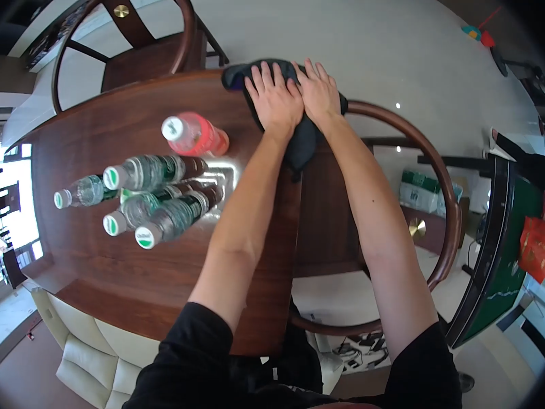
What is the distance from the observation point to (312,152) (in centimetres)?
44.5

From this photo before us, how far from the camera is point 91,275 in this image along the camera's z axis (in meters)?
0.551

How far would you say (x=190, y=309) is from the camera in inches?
8.28

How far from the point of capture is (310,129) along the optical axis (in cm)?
42.2

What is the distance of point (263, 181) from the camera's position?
31.8 centimetres

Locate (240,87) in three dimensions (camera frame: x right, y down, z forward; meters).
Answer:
(-0.066, -0.255, 0.401)

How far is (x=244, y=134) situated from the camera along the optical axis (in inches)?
16.94

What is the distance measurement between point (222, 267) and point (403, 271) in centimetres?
21.8

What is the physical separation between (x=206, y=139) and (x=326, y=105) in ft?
0.759

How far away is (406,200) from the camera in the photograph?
3.583 ft

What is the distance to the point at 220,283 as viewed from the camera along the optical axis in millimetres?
232

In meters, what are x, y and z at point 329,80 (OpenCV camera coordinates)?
(0.123, -0.263, 0.376)

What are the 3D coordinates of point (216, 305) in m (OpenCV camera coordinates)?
(-0.064, 0.116, 0.216)

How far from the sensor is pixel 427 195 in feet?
2.890

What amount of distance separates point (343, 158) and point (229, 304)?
26.4cm
